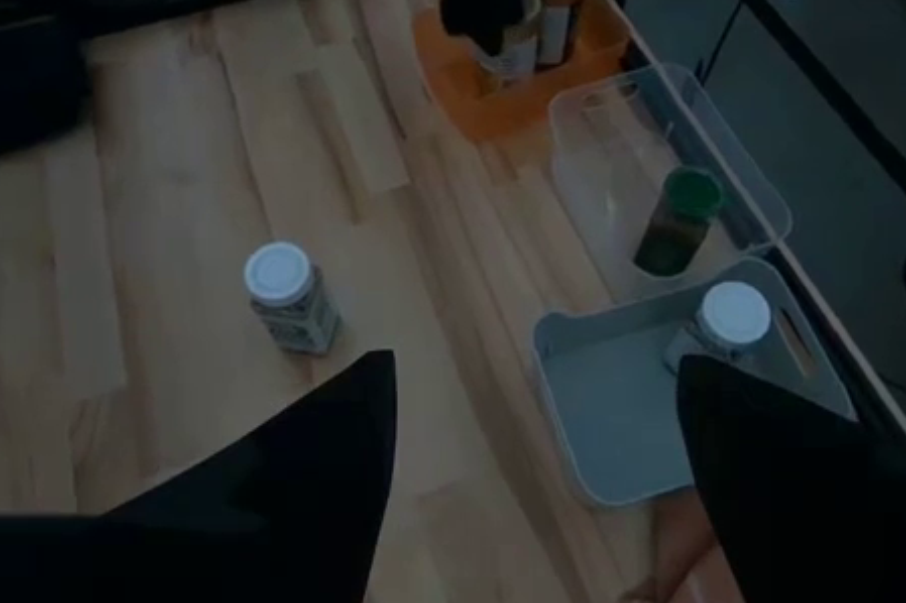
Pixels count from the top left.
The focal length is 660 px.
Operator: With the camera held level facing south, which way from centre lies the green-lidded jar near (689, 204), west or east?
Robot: West
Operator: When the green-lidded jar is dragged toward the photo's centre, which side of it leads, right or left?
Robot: Left
